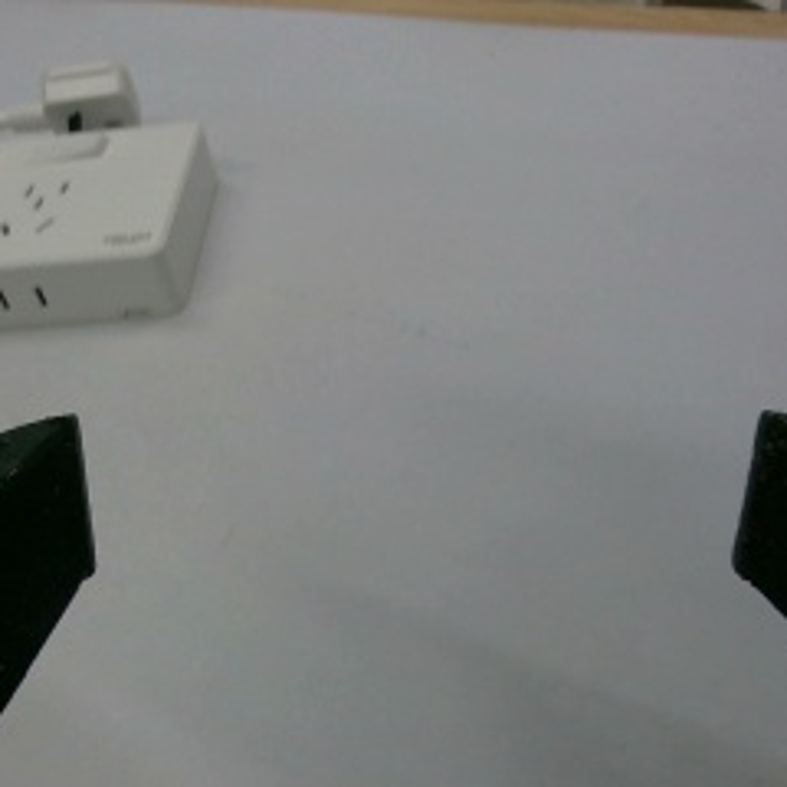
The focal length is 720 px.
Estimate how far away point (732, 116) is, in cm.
28.0
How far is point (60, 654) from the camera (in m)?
0.152
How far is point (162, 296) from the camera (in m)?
0.223
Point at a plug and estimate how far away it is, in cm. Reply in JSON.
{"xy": [86, 90], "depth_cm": 28.5}
